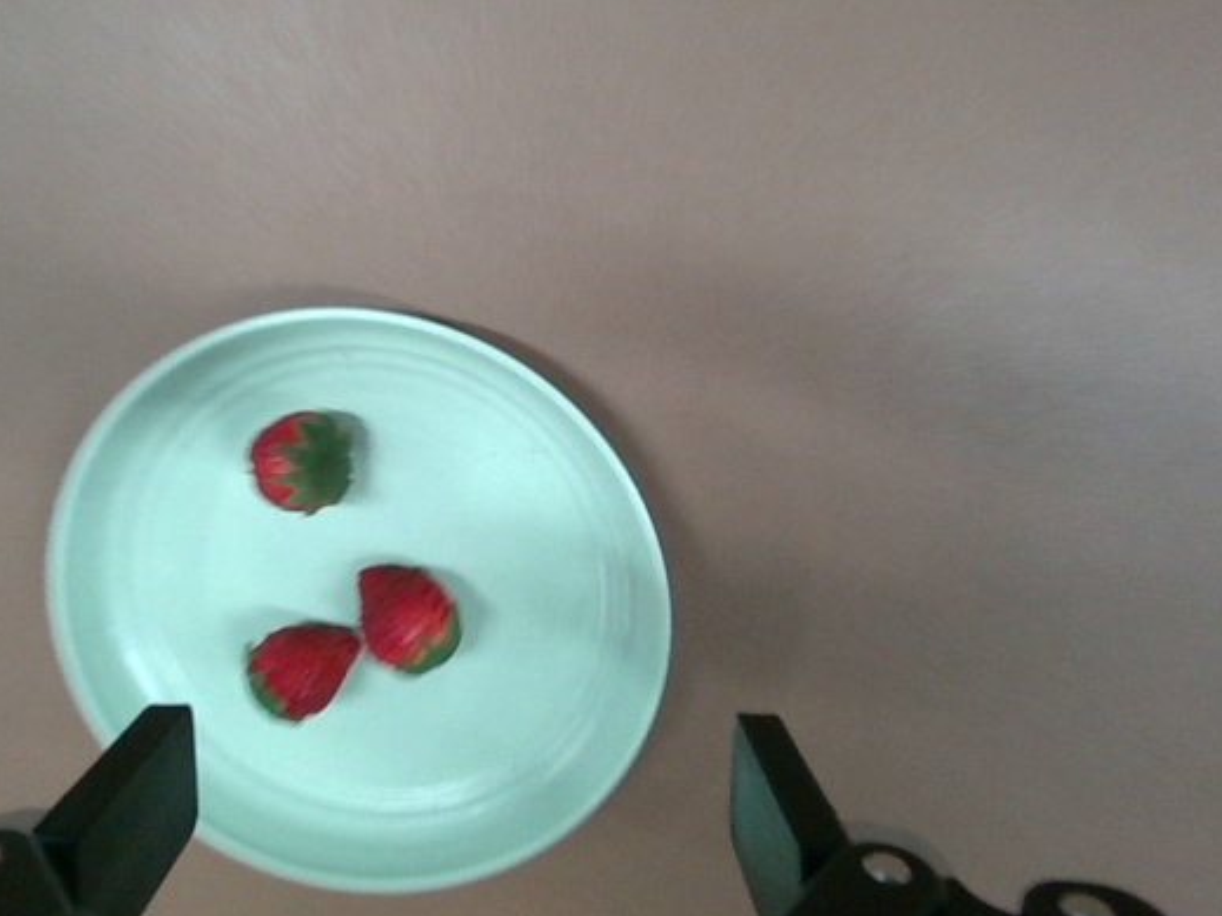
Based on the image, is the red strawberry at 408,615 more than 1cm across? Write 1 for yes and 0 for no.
1
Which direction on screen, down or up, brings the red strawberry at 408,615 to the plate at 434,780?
down
